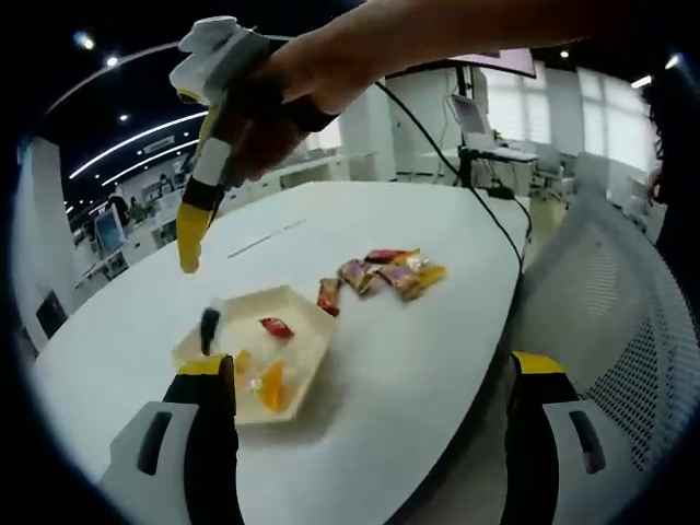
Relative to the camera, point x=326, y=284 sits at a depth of 33.4 cm.
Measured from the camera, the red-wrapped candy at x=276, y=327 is 25.0 cm away.
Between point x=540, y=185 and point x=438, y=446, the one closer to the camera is point x=438, y=446.
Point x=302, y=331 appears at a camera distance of 26.7 cm.
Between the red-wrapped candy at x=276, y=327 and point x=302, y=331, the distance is 3.4 cm.
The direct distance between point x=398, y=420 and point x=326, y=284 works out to 21.8 cm.
